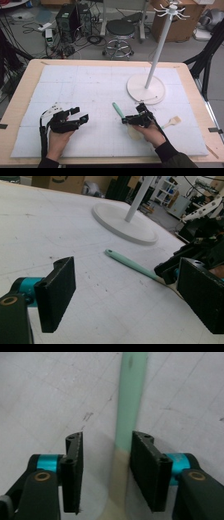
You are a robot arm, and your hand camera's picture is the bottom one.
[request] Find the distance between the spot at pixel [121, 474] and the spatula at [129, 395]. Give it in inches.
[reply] 2.1 in
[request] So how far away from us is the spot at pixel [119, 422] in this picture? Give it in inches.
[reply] 4.8 in
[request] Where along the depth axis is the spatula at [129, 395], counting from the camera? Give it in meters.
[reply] 0.125 m
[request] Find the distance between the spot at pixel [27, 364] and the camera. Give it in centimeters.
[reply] 18.9 cm
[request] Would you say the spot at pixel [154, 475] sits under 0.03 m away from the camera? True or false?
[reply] false
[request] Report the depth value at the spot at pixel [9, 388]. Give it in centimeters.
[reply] 18.9 cm
